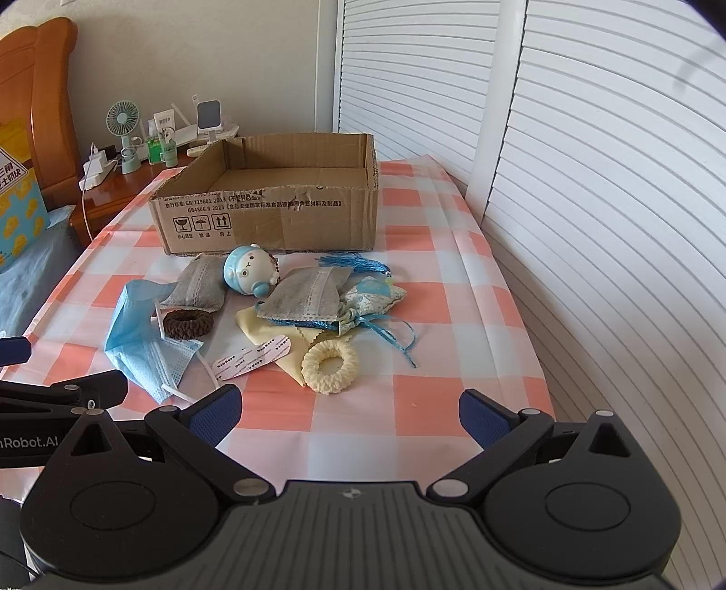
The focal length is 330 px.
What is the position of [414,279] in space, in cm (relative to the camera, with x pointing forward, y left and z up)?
(33.8, -6.4, 3.3)

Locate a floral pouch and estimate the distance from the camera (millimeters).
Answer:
(377, 295), 290 millimeters

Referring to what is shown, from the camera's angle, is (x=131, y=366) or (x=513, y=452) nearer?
(x=513, y=452)

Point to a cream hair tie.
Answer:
[330, 366]

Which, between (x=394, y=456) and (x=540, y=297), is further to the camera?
(x=540, y=297)

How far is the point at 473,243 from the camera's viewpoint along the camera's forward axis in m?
0.390

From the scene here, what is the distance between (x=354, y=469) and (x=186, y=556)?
0.583ft

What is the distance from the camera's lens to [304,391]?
242mm

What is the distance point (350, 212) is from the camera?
0.332 meters

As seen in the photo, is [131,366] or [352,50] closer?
[131,366]

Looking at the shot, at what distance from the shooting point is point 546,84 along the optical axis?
0.961 feet

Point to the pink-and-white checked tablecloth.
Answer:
[436, 400]

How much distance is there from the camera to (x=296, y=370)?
250 millimetres

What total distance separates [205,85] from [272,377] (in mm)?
1040

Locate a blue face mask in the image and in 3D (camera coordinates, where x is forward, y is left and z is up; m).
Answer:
(141, 345), at (0.247, 0.178, -0.029)

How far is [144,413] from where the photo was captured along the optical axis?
0.220m

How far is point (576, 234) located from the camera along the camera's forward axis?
1.106 feet

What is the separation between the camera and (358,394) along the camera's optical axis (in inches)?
9.51

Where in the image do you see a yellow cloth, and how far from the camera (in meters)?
(259, 325), 0.282 meters

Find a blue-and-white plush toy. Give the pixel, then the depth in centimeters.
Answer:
[250,271], 29.2 centimeters

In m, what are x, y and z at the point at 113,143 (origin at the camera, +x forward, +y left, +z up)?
(0.780, 0.759, 0.535)

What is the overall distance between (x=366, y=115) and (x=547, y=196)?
661 mm

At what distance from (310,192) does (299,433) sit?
22.2 cm
